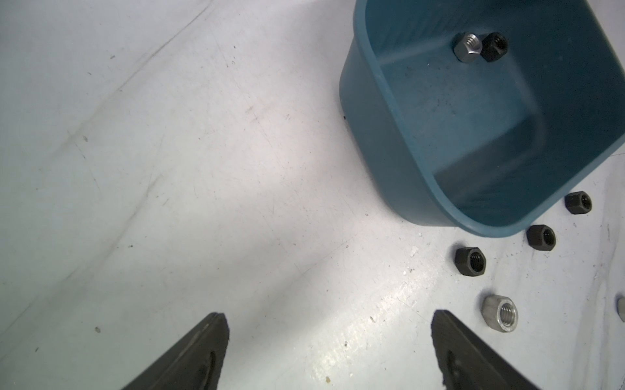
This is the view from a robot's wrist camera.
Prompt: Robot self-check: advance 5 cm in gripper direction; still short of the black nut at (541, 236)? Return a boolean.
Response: true

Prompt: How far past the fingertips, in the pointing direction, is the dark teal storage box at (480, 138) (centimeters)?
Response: 15.2 cm ahead.

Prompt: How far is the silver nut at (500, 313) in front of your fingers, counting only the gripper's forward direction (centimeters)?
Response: Roughly 6.0 cm.

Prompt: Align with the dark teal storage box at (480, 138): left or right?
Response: Confirmed: right.

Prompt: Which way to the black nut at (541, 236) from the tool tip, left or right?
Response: That's right.

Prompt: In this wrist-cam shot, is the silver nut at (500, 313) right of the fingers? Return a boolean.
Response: true

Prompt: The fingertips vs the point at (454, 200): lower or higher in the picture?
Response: In the picture, the fingertips appear lower than the point at (454, 200).

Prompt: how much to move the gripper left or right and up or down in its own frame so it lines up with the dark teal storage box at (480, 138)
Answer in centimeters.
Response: The gripper should go 15.7 cm right and 3.7 cm up.

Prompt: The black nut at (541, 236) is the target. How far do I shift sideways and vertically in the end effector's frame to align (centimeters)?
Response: Aligning the claw with the black nut at (541, 236) in the end effector's frame takes 20.9 cm right and 3.8 cm down.

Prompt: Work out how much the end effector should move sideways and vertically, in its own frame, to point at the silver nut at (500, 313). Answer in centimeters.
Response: In the gripper's frame, pointing the fingers straight at the silver nut at (500, 313) calls for a shift of 15.2 cm right and 7.9 cm down.

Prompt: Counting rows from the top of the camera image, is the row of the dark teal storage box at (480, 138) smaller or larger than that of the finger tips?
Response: The row number is smaller for the dark teal storage box at (480, 138).

